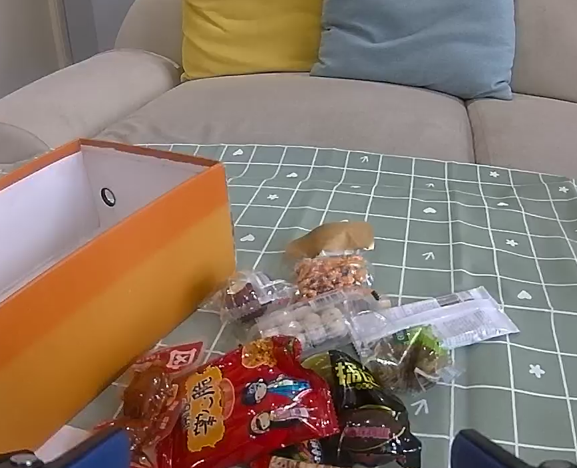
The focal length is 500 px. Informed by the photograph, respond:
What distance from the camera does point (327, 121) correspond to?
2.758 ft

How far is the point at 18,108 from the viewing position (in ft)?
3.09

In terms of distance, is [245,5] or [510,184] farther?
[245,5]

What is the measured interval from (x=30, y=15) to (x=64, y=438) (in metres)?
2.98

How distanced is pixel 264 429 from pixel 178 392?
8.3 cm

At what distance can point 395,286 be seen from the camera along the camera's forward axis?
450mm

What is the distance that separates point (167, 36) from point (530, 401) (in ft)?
4.34

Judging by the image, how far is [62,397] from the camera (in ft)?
1.05

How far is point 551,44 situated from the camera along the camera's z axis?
972 mm

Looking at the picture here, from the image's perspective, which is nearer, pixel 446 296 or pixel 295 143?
pixel 446 296

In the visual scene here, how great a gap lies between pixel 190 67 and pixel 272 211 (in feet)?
2.64

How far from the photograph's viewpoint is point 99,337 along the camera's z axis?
340mm

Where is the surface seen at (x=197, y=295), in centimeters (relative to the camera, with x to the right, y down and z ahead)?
(-8.0, 5.3, 43.2)

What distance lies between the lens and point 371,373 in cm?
32.5

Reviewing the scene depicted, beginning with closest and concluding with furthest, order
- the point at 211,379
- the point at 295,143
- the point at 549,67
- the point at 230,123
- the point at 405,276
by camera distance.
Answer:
the point at 211,379
the point at 405,276
the point at 295,143
the point at 230,123
the point at 549,67

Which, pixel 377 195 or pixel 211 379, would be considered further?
pixel 377 195

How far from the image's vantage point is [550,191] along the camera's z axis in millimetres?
614

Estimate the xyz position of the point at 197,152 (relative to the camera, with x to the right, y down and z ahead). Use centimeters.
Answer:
(-14.0, -13.0, 77.0)

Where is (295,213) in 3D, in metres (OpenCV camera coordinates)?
(0.008, -0.025, 0.583)

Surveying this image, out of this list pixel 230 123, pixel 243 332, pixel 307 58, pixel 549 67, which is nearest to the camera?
pixel 243 332

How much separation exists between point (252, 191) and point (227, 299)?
26.9 centimetres

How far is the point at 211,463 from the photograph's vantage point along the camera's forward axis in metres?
0.27

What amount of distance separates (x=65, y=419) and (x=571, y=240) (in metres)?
0.54
